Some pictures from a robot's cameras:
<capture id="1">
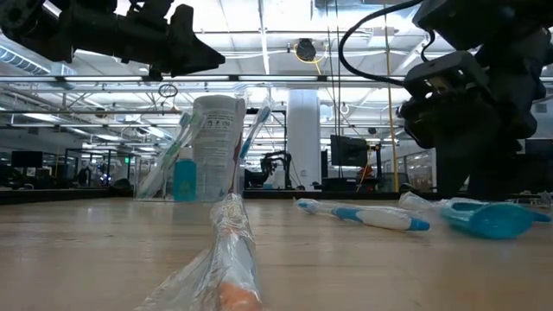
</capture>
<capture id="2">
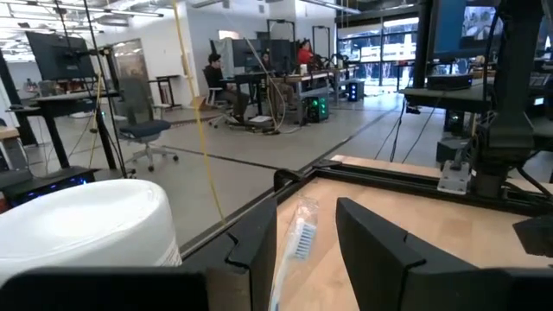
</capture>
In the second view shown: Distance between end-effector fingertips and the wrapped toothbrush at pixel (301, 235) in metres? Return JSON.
{"value_m": 0.107}
